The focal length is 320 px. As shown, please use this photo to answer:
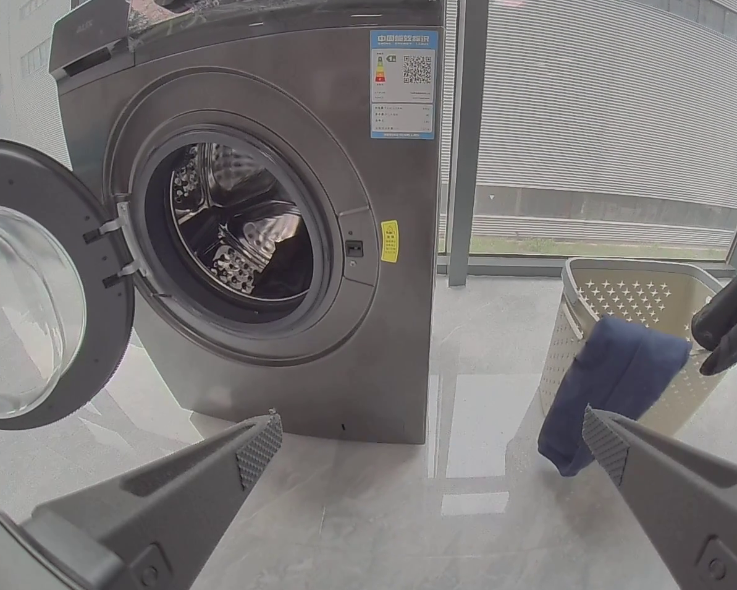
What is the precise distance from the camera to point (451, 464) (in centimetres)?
61.2

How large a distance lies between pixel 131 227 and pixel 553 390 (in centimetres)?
84.1

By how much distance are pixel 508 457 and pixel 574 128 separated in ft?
3.494

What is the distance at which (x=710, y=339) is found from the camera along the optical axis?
329 millimetres

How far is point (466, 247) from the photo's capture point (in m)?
1.050

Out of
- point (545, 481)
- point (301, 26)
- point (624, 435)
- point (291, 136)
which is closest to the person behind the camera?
point (624, 435)

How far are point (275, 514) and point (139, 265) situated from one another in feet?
1.653

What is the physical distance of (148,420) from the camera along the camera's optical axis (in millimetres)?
733

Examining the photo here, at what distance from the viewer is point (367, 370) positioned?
0.519 meters

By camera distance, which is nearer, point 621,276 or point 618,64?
point 621,276

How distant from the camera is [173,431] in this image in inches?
28.00

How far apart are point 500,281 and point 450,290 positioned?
0.682 feet

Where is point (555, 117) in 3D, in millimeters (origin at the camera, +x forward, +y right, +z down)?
(881, 632, -609)

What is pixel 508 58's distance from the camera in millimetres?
804

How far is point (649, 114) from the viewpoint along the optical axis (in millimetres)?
781

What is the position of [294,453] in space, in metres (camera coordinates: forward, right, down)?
(0.667, -0.164, 0.340)

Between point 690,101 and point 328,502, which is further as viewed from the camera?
point 690,101

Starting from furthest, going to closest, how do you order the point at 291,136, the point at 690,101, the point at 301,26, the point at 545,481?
the point at 690,101 → the point at 545,481 → the point at 291,136 → the point at 301,26

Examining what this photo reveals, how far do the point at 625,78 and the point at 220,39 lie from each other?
124.4 centimetres

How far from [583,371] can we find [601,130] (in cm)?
97.2

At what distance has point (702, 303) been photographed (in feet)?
1.571

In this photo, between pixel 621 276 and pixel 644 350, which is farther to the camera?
pixel 621 276

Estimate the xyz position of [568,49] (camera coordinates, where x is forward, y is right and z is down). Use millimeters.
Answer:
(737, 633, -808)
